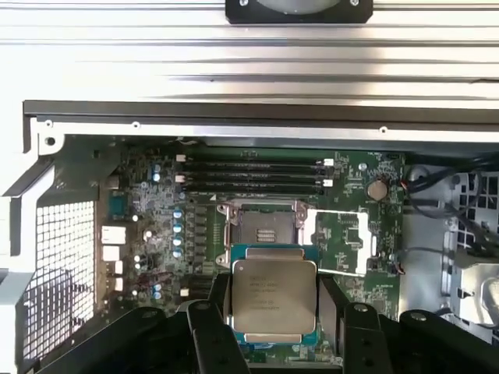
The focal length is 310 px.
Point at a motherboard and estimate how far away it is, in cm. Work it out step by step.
Pixel: (191, 200)
Opposite edges: (128, 226), (401, 231)
Span in the image = √((401 − 128)² + (231 − 226)²) = 273 px
Real span ≈ 28.4 cm
Distance from the camera = focal length × real span ÷ span in the image = 310 × 28.4 ÷ 273 = 32.2 cm
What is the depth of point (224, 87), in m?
0.169
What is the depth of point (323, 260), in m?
0.326
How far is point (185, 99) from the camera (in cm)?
17.0
